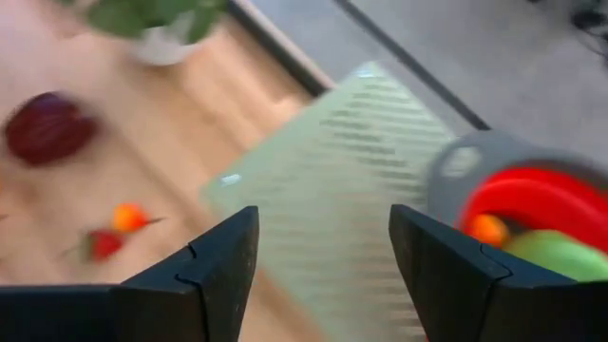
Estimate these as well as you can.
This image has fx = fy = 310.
Prompt: For alignment with the green leaf at x=115, y=18, would you move the gripper left or right?
Response: left

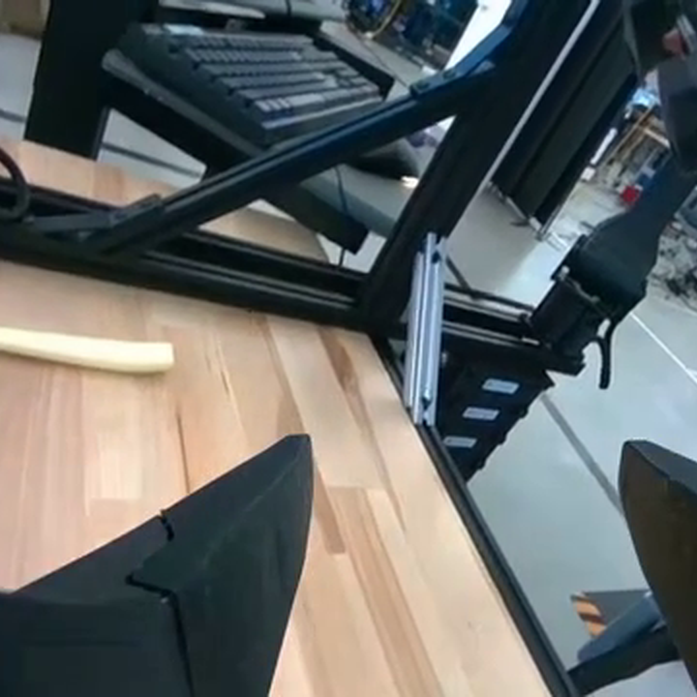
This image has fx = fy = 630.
Prompt: For alignment with the pale handle, would you move the gripper left or right?
Response: left

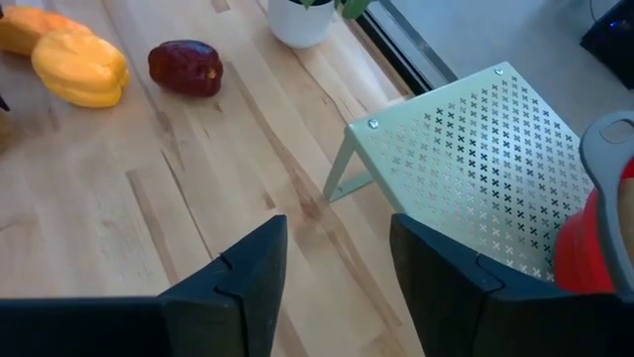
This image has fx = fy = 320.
Prompt: For alignment with the brown fruit at x=183, y=60, would you move the gripper left or right?
Response: left

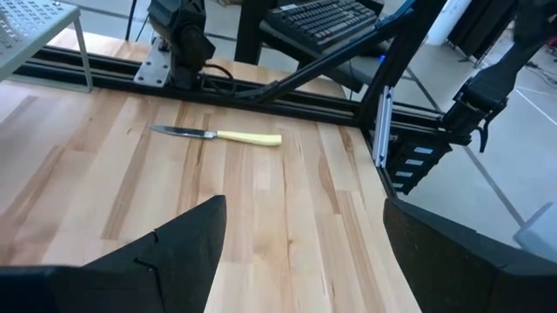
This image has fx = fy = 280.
Prompt: For alignment with the knife, would you move the gripper left or right?
Response: left

